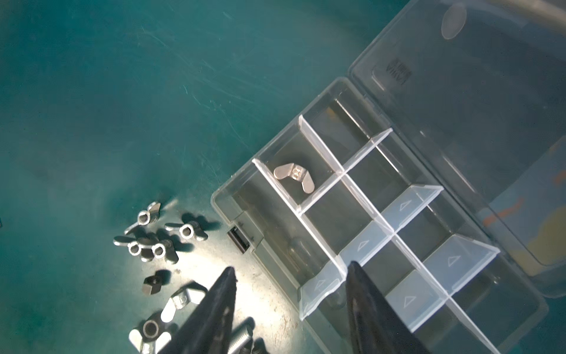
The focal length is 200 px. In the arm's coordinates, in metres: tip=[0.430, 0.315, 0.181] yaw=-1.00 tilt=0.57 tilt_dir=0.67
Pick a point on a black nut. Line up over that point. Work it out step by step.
Black nut: pixel (152, 282)
Spot straight below the gripper: (290, 225)
Error right in the picture ≈ -0.182 m
Error up in the picture ≈ -0.071 m
Picture right, in the arm's axes = (cos(yaw), sin(yaw)) = (cos(-1.00), sin(-1.00)) = (0.540, -0.841)
Picture up, in the arm's axes = (-sin(yaw), cos(yaw)) = (0.841, 0.540)
Move = error right · picture right + error up · picture up = -0.182 · (0.540, -0.841) + (-0.071) · (0.841, 0.540) = (-0.158, 0.115) m
New position = tip + move = (0.430, 0.315) + (-0.158, 0.115) = (0.272, 0.430) m
Distance to move = √((-0.158)² + 0.115²) = 0.195 m
Lined up before the move (within 0.02 m)? 0.195 ≥ 0.02, so no
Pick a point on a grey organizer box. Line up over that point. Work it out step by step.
Grey organizer box: pixel (380, 215)
Spot straight below the gripper: (290, 225)
Error right in the picture ≈ 0.091 m
Error up in the picture ≈ 0.018 m
Picture right, in the arm's axes = (cos(yaw), sin(yaw)) = (cos(-1.00), sin(-1.00)) = (0.540, -0.841)
Picture up, in the arm's axes = (-sin(yaw), cos(yaw)) = (0.841, 0.540)
Move = error right · picture right + error up · picture up = 0.091 · (0.540, -0.841) + 0.018 · (0.841, 0.540) = (0.064, -0.067) m
New position = tip + move = (0.430, 0.315) + (0.064, -0.067) = (0.494, 0.248) m
Distance to move = √(0.064² + (-0.067)²) = 0.093 m
Lined up before the move (within 0.02 m)? 0.093 ≥ 0.02, so no
